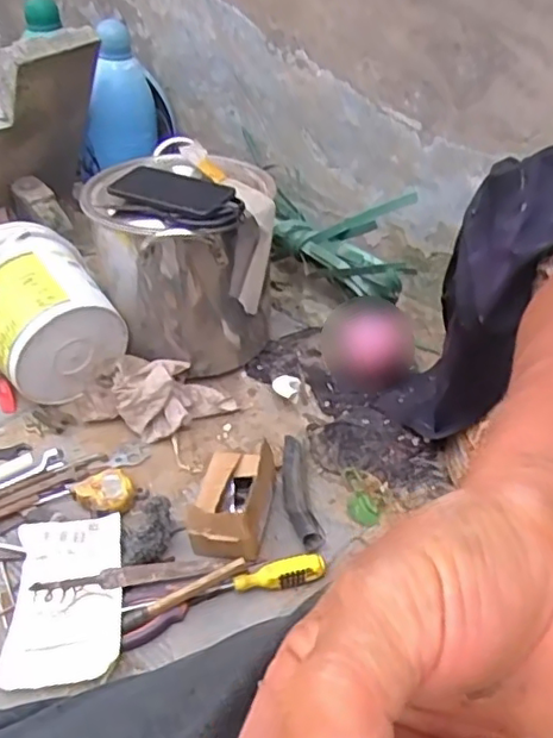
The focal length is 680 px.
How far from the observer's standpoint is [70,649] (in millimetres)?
701

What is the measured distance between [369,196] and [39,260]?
0.554 m

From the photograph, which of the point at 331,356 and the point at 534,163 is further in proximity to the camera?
the point at 331,356

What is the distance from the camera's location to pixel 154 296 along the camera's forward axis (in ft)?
3.884

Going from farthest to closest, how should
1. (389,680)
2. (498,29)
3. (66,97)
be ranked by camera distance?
(66,97) → (498,29) → (389,680)

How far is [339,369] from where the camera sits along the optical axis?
1.027 m

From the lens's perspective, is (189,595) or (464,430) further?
(464,430)

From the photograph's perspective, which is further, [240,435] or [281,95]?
[281,95]

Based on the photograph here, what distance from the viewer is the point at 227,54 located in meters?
1.202

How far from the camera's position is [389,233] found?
1.164 metres

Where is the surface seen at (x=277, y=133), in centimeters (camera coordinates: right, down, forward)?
(0.2, -42.1, 124.6)

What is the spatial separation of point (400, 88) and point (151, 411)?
0.601 meters

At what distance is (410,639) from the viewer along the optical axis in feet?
0.489

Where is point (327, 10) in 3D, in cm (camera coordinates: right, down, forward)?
(7.7, -53.8, 105.1)

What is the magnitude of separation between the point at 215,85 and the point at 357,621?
1251 millimetres

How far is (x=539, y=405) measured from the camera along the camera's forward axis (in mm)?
248

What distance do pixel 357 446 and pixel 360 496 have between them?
0.072 meters

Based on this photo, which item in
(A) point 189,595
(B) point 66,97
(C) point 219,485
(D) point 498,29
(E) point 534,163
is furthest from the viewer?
(B) point 66,97

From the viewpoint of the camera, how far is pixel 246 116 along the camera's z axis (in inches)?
49.59

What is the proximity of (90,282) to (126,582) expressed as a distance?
1.387 feet

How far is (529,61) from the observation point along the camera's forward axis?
3.027ft

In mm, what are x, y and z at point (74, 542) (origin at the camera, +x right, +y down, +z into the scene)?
(-228, 196, 758)

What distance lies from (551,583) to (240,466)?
0.699 metres
